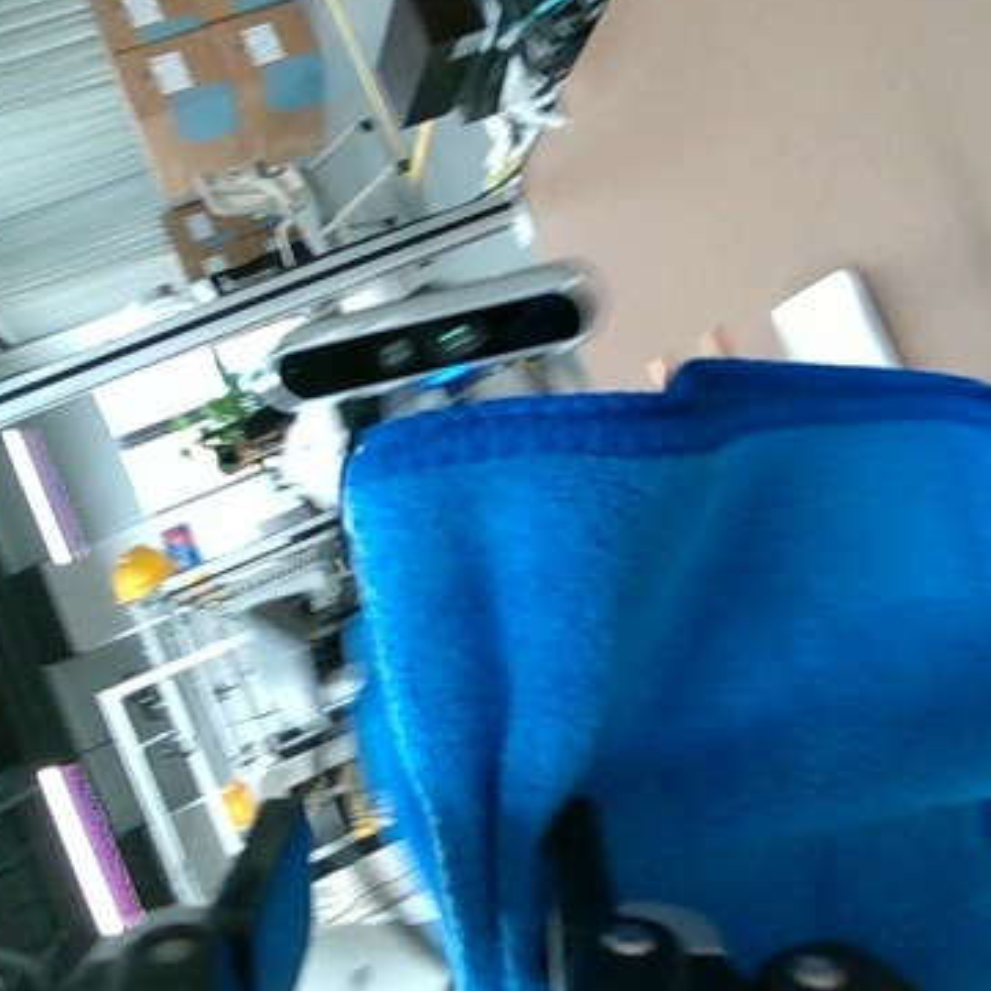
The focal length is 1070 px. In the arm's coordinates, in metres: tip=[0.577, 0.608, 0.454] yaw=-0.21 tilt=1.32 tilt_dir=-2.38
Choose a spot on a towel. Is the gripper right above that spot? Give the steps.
Towel: at (761, 632)
Going straight down, the gripper lands at: (422, 854)
Offset right in the image: about -0.005 m (measured parallel to the ground, though from here the point appears right of the landing spot)
Offset up in the image: about 0.016 m
Image right, in the arm's axes = (cos(yaw), sin(yaw)) = (cos(-0.21), sin(-0.21)) = (0.978, -0.208)
Image up, in the arm's axes = (-sin(yaw), cos(yaw)) = (0.208, 0.978)
Move = offset right * image right + offset up * image up = -0.005 * (0.978, -0.208) + 0.016 * (0.208, 0.978) = (-0.002, 0.017) m
Goal = tip + move = (0.577, 0.608) + (-0.002, 0.017) = (0.575, 0.625) m
Distance to move = sqrt((-0.002)^2 + 0.017^2) = 0.017 m
Lined up (within 0.02 m)? 0.017 < 0.02, so yes
